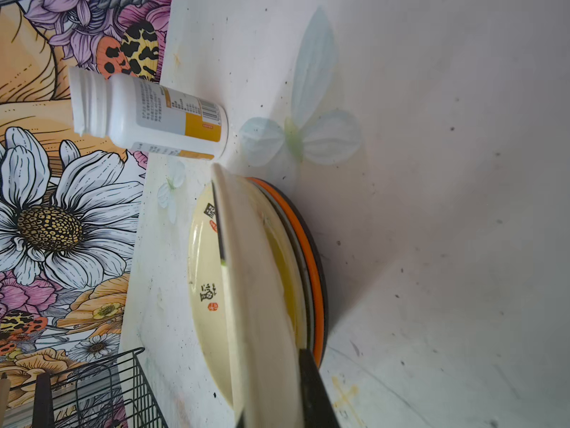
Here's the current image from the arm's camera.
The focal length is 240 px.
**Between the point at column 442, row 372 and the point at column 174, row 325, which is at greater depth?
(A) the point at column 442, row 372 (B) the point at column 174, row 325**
(B) the point at column 174, row 325

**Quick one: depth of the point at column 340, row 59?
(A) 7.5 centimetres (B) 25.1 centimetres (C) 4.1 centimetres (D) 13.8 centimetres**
(D) 13.8 centimetres

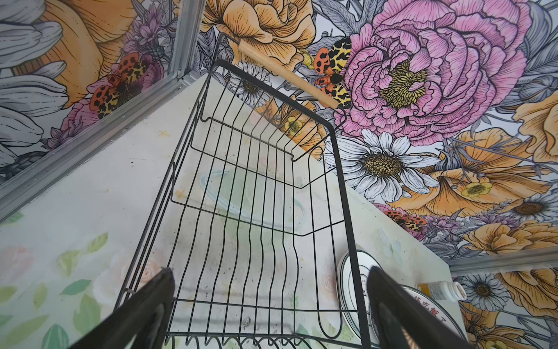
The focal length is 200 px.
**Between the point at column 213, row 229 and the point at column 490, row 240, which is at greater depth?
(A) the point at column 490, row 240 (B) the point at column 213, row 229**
(A) the point at column 490, row 240

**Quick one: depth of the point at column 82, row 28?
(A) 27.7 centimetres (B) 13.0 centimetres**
(A) 27.7 centimetres

